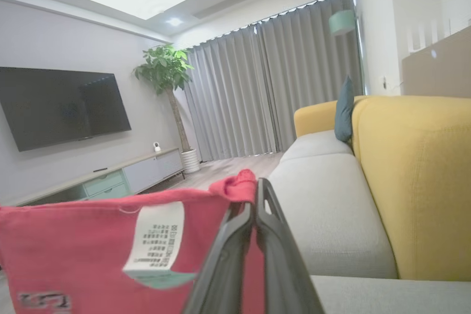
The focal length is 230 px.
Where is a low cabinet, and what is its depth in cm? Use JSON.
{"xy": [110, 182], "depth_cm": 236.4}
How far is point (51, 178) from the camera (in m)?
2.169
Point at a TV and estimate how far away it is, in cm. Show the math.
Position in the image: (58, 105)
Edges: (3, 109), (118, 87)
Span in the image = sqrt((118 - 3)^2 + (109 - 87)^2) = 117 px
Physical span ≈ 122.9 cm
Depth = focal length * physical span / span in the image = 230 * 122.9 / 117 = 241.6 cm
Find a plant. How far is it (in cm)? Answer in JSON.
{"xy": [164, 71], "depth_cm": 333.1}
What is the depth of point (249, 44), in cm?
370.4
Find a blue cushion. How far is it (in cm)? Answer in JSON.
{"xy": [344, 108], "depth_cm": 175.3}
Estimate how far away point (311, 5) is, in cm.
329.9
